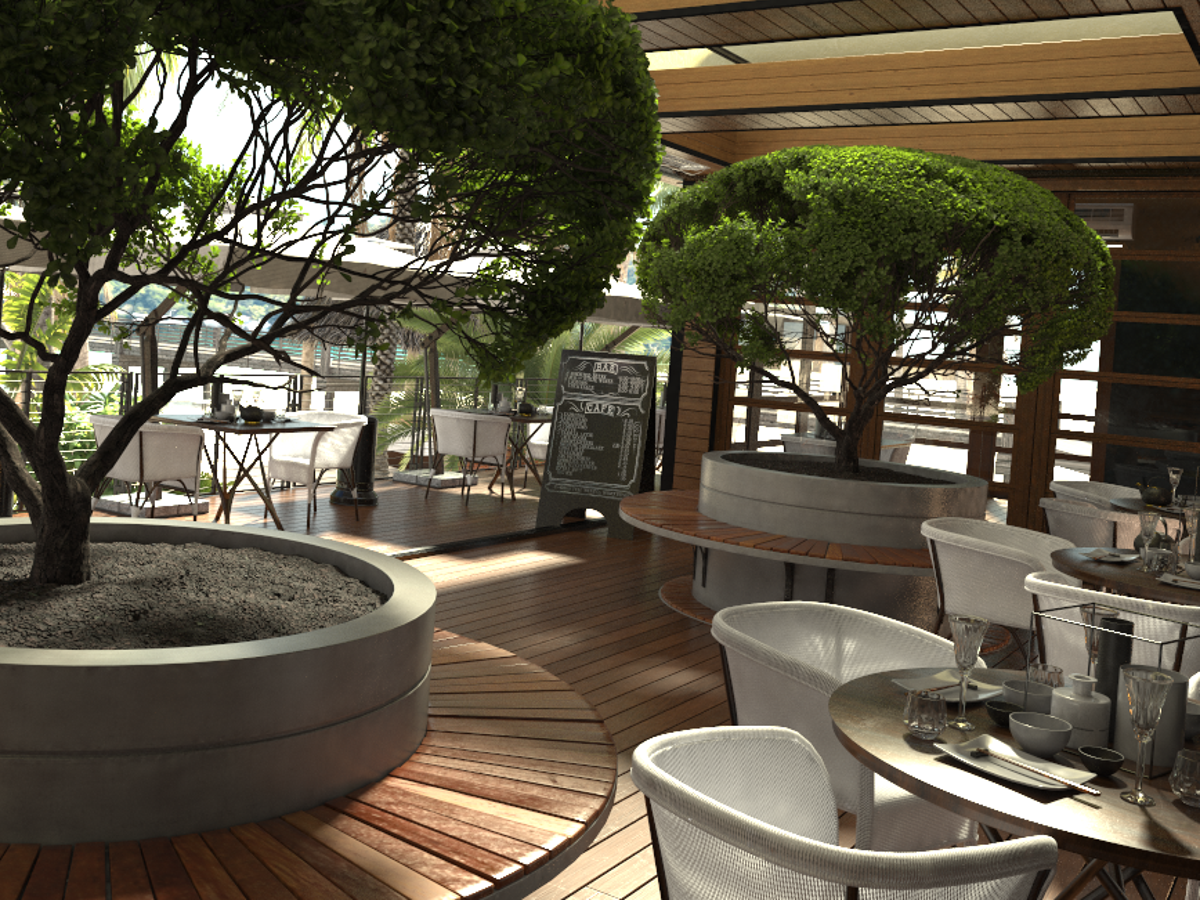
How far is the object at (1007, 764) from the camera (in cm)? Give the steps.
Edges: (955, 743), (1098, 795)
Physical span ≈ 28.7 cm
Span in the image = √((1098 - 955)² + (795 - 743)²) = 152 px
Focal length ≈ 1230 px
Depth = focal length × physical span / span in the image = 1230 × 28.7 / 152 = 232.2 cm
